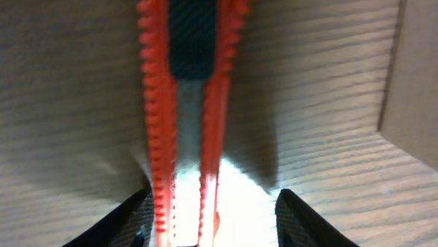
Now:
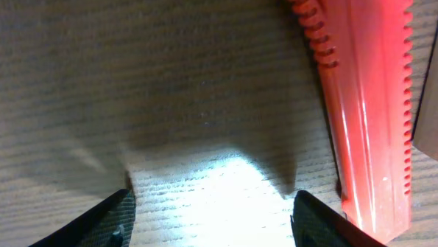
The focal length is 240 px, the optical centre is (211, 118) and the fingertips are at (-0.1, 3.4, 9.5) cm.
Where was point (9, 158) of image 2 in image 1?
out of view
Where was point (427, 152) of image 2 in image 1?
[393, 141]
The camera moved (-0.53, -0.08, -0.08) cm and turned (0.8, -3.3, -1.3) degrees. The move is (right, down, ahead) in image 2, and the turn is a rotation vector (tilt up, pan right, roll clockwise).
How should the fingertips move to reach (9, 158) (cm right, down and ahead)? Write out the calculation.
Match in image 1: out of view, so can't triangulate
Depth ~ 8.8 cm
Right of the camera = (x - centre x) * depth / focal length = (9 - 211) * 8.8 / 240 = -7.4 cm
Down from the camera = (y - centre y) * depth / focal length = (158 - 118) * 8.8 / 240 = 1.5 cm
From the fingertips = (right, down, depth) - fingertips = (-7.4, 1.5, 8.8) - (-0.1, 3.4, 9.5) = (-7.3, -1.9, -0.7) cm
Would closing now pinch that exact spot? no
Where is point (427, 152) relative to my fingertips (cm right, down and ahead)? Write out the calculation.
Match in image 1: (393, 141)
Lens distortion: small
Corrected for the turn = (393, 141) rotated by (-0.8, 3.3, 1.3) degrees = (415, 150)
Disparity in x = 415 - 427 = -12 px
Pixels from centre = 415 - 211 = 204 px
Depth = (focal length * move right - pixels from centre * move ahead) / disparity = (240 * (-0.53) - 204 * (-0.08)) / (-12) = (-127.2 - (-16.32)) / (-12) = -110.88 / (-12) = 9.2 cm
Right of the camera = (x - centre x) * depth / focal length = (427 - 211) * 9.2 / 240 = 8.3 cm
Down from the camera = (y - centre y) * depth / focal length = (152 - 118) * 9.2 / 240 = 1.3 cm
From the fingertips = (right, down, depth) - fingertips = (8.3, 1.3, 9.2) - (-0.1, 3.4, 9.5) = (8.4, -2.1, -0.3) cm
Would closing now pinch that exact spot? no
